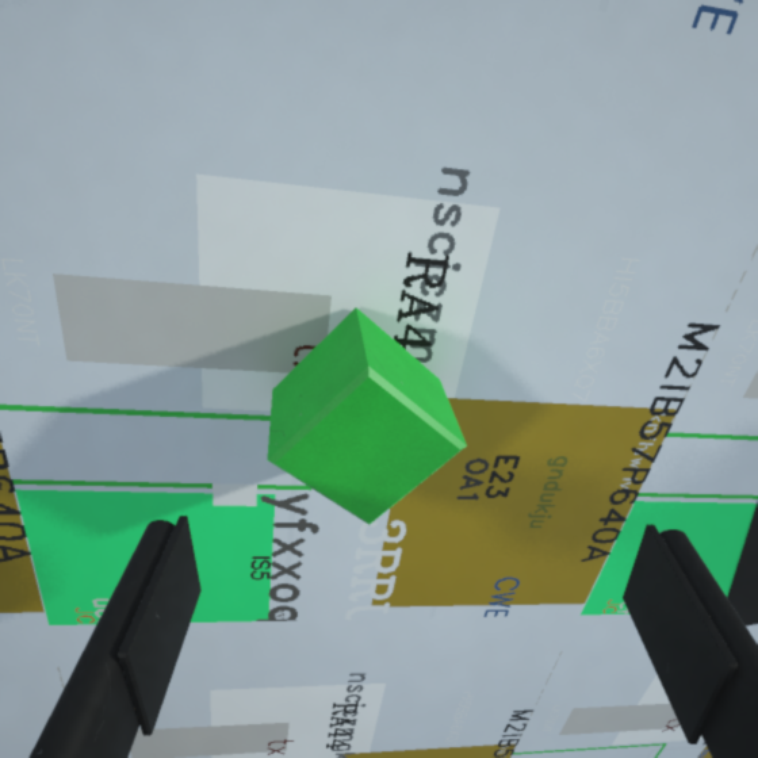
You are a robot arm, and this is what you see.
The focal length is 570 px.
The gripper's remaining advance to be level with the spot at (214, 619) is 0.059 metres.
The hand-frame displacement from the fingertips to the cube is 0.012 metres to the left, 0.022 metres up and 0.024 metres forward.
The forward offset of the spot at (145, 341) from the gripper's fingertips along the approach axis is 0.053 metres.
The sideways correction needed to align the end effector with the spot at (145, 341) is 0.075 metres to the left.
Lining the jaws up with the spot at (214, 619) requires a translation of 0.075 metres to the left and 0.096 metres down.
